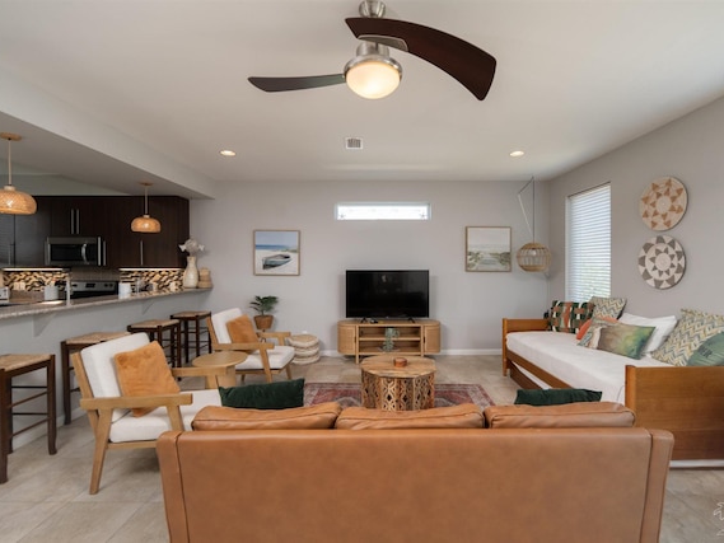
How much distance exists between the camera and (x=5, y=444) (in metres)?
2.40

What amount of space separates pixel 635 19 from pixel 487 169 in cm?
291

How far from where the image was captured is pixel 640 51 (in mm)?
2092

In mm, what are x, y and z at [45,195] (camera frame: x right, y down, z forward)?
(-4735, -1146, 5554)

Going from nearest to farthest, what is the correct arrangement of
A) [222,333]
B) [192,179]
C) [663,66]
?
[663,66] < [222,333] < [192,179]

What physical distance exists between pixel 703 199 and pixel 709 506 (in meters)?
2.32

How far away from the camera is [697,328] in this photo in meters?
2.68

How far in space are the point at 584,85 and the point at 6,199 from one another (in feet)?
14.3

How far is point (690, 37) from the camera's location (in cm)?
195

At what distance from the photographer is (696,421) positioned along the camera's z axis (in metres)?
2.30

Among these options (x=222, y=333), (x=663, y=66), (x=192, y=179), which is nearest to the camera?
(x=663, y=66)

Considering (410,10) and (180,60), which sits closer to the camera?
(410,10)

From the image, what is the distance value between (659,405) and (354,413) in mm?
2219

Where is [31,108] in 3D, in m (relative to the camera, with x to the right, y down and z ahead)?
(-2.42, -1.20, 2.72)

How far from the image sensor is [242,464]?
4.45 feet

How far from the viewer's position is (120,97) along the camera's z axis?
9.31 ft

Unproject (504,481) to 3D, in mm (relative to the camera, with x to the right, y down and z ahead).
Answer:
(545, 797, 1321)

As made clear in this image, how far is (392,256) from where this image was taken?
5.48 metres

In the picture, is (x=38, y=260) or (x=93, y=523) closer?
(x=93, y=523)

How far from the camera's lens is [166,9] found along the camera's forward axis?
73.4 inches

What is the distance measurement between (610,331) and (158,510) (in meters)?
3.85

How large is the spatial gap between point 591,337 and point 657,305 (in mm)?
669

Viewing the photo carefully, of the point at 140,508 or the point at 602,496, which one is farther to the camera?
the point at 140,508
